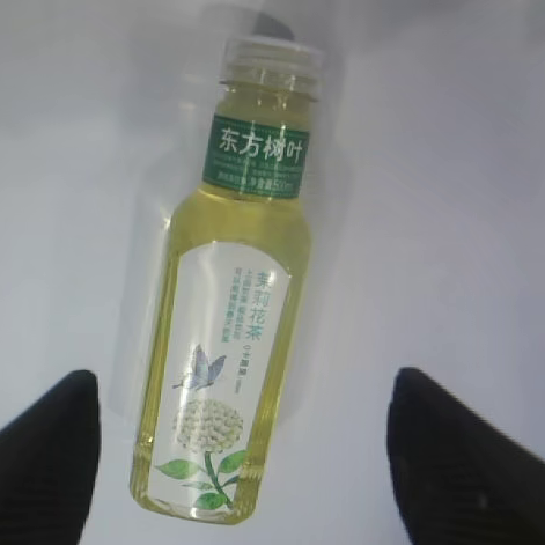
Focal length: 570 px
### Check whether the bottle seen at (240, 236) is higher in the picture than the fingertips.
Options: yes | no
yes

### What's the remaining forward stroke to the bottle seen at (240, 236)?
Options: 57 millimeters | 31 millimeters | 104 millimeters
104 millimeters

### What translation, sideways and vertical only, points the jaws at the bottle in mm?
Left: 1 millimeter, up: 3 millimeters

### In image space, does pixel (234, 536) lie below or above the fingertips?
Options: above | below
below

